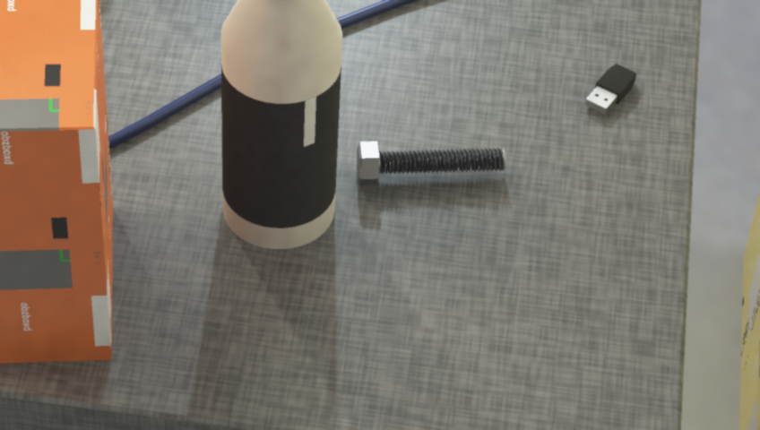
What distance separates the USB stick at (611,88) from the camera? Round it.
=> 112cm
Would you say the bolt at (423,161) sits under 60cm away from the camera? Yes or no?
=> No
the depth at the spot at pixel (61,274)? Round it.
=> 95cm
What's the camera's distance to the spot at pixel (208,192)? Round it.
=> 107cm
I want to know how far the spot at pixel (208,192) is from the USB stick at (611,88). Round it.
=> 22cm
